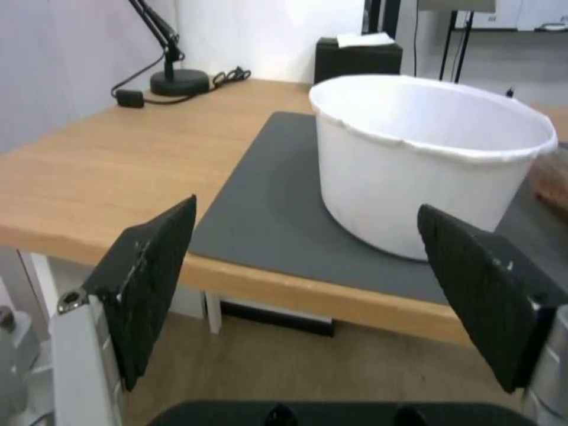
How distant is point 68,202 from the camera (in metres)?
0.351

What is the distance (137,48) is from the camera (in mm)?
860

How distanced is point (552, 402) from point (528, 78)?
3418 mm

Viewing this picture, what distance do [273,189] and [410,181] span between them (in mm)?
183

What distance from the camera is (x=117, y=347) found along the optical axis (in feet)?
0.255

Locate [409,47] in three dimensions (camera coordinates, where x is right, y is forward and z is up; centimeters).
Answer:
(114.1, 263.7, 114.4)

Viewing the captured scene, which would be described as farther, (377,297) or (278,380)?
(278,380)

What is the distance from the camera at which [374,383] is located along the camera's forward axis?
3.440 ft

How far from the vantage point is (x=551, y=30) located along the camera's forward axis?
2.294 m

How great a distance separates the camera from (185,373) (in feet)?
3.494

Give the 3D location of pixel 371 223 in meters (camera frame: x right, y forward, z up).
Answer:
(0.084, 0.277, -0.007)

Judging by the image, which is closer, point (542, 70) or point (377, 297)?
point (377, 297)

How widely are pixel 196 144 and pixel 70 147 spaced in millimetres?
207

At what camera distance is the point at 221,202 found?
0.354 meters

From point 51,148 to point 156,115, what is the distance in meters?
0.187

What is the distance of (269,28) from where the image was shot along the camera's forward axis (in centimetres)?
80.9

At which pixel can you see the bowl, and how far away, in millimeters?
[426,160], 226 millimeters

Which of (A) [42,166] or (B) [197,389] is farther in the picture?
(B) [197,389]
